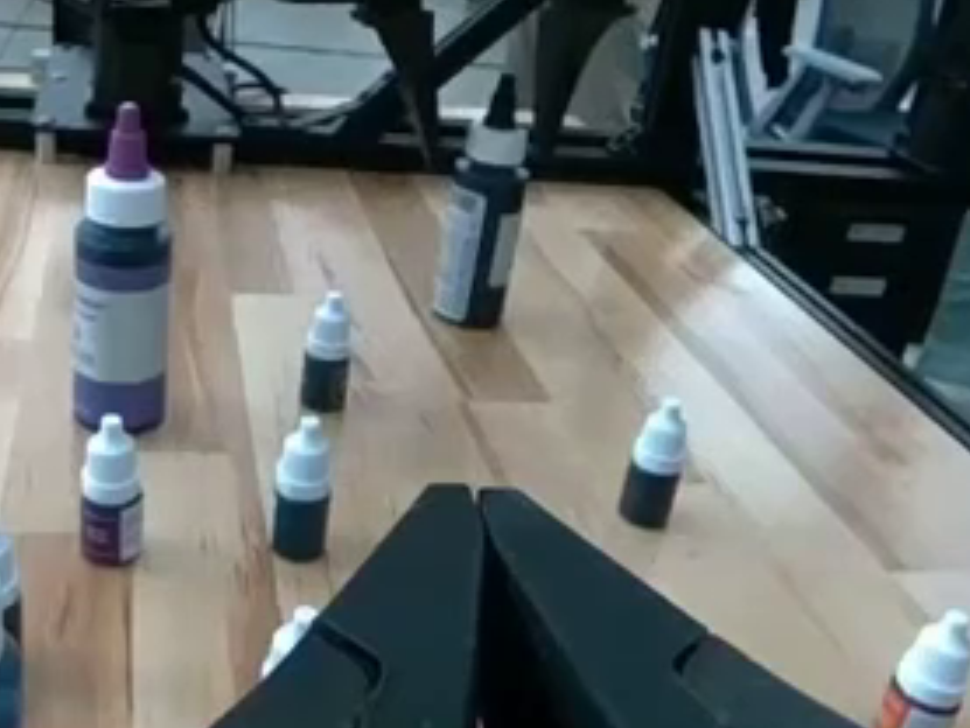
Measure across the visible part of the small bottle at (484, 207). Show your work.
Real span: about 12.0 cm
Edge pixels: (462, 326), (509, 75)
Apparent span = sqrt((509 - 462)^2 + (326 - 75)^2) = 255 px
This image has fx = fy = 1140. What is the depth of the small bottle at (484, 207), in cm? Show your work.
Distance from the camera = focal length * real span / apparent span = 1140 * 12.0 / 255 = 53.6 cm
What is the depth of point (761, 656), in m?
0.358
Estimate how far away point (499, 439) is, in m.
0.459
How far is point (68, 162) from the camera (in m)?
0.689
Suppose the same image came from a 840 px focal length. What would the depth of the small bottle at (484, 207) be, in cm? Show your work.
Distance from the camera = focal length * real span / apparent span = 840 * 12.0 / 255 = 39.5 cm
